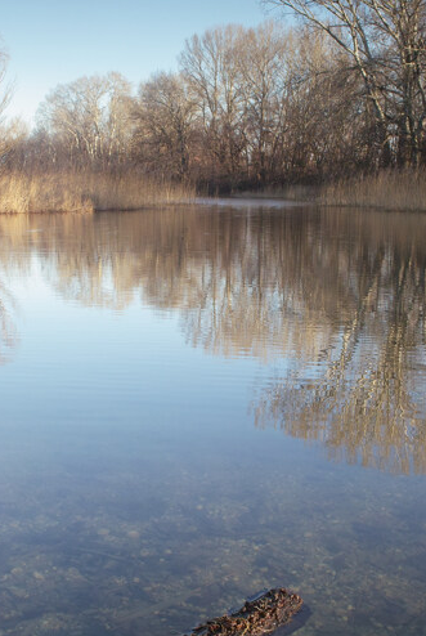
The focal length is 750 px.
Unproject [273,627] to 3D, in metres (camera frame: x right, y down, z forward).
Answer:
(0.13, 0.64, 1.51)

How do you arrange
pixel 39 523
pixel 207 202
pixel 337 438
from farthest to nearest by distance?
1. pixel 207 202
2. pixel 337 438
3. pixel 39 523

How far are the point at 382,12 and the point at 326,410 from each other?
2316 cm

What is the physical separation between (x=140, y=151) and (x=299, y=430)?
4135 centimetres

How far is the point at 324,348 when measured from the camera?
416cm

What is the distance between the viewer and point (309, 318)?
508 centimetres

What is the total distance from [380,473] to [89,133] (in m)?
64.0

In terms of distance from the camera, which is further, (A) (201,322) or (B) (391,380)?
(A) (201,322)

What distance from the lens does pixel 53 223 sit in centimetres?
1765

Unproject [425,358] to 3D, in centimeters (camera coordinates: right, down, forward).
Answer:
(108, 21, 389)

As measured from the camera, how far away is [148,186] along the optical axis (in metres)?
26.4

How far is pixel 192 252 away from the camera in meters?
9.85

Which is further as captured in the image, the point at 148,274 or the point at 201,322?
the point at 148,274

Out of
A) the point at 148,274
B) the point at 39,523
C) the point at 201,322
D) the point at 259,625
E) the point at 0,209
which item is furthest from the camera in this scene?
the point at 0,209

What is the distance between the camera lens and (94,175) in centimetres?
2376

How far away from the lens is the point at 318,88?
25741 millimetres

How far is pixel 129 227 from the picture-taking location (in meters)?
15.7

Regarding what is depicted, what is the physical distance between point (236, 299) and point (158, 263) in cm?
293

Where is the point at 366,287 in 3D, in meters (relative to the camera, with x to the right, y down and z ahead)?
(1.29, -0.24, 6.51)

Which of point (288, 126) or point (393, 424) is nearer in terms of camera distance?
point (393, 424)

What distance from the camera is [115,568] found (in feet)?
5.82

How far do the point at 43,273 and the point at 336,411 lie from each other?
5.62 meters

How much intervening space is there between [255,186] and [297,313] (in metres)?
33.5
